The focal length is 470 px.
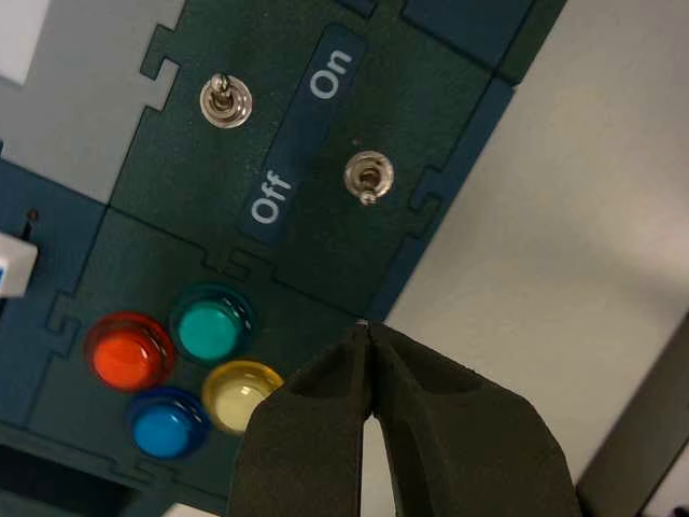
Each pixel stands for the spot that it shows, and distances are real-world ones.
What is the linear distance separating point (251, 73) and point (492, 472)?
0.442 ft

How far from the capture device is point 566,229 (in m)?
0.269

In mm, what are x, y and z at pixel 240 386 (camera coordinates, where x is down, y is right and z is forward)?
(49, -40, 177)

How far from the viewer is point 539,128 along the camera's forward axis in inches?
9.90

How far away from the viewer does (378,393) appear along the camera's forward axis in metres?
0.122

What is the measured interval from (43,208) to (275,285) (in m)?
0.084

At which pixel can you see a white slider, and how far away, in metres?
(4, 266), 0.149 metres

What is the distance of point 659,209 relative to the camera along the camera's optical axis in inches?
10.66

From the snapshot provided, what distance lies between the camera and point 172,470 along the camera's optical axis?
19.3cm

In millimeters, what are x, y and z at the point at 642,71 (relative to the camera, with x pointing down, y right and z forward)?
(-99, 157, 247)

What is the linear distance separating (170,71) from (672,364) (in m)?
0.485

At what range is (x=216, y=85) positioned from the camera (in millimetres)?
152

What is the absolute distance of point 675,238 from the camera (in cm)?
27.7

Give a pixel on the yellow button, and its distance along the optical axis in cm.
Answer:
(237, 391), 17.7 cm

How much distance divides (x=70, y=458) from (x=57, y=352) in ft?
0.159

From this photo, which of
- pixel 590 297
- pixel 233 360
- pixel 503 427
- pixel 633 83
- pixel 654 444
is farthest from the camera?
pixel 654 444

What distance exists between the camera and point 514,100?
0.809ft

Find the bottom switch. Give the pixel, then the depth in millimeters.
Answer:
[368,176], 164 millimeters

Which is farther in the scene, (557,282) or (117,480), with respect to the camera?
(557,282)

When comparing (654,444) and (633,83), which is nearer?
(633,83)
